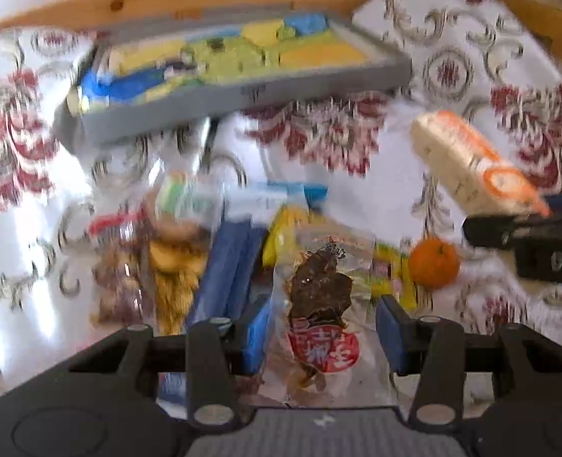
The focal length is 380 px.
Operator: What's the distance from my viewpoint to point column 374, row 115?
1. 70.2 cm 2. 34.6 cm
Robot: 2.
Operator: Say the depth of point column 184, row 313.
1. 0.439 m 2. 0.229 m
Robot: 2.
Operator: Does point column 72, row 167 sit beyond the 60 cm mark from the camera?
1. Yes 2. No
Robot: 2.
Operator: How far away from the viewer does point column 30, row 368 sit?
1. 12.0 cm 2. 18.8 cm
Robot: 2.
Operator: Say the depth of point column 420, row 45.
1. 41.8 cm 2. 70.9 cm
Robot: 1.
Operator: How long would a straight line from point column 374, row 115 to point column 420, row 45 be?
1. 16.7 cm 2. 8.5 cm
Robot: 1.
